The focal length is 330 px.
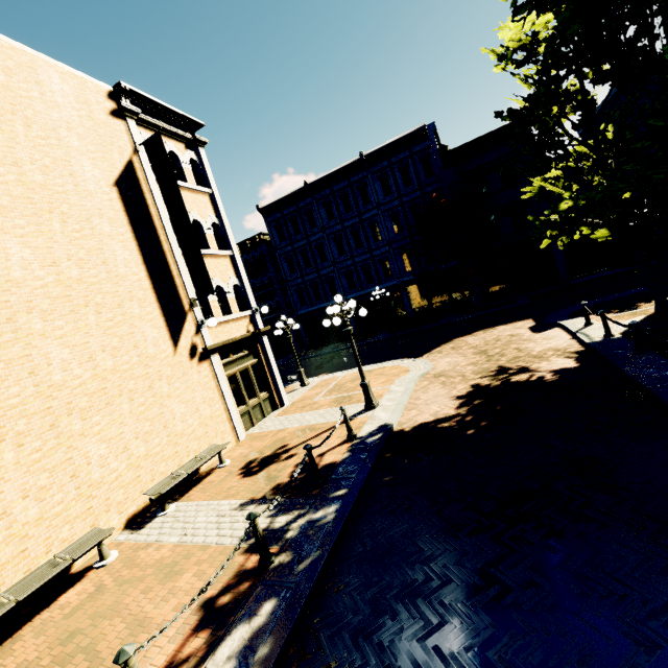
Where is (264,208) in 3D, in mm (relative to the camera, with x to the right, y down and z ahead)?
(-6079, -11014, 29250)

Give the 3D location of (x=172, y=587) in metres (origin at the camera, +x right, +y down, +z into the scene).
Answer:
(-2.56, 4.02, 5.30)

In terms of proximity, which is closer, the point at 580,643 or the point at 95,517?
the point at 580,643

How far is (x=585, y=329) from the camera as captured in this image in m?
11.6

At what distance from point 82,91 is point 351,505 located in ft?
41.8

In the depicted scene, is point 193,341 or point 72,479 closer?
point 72,479

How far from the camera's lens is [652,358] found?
309 inches

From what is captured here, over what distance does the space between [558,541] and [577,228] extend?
23.4 m

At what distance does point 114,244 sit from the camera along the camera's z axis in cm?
909

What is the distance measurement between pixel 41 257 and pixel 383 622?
9453 mm

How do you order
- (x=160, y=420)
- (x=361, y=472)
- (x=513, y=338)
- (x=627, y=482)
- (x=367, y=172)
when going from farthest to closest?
(x=367, y=172)
(x=513, y=338)
(x=160, y=420)
(x=361, y=472)
(x=627, y=482)

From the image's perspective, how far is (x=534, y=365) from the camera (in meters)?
10.1

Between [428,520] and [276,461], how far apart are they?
473 cm

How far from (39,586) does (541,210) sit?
27.5 metres

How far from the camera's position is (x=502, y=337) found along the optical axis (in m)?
14.5

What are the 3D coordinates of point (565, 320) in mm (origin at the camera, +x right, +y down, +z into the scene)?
(9388, -530, 13562)

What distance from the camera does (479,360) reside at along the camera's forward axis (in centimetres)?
1234

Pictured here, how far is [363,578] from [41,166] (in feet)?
35.8

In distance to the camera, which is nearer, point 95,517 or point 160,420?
point 95,517

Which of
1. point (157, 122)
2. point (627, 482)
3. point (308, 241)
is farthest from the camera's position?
point (308, 241)

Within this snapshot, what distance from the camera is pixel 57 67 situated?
8891mm

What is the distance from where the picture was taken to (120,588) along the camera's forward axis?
5672 mm

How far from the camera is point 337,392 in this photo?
1355cm
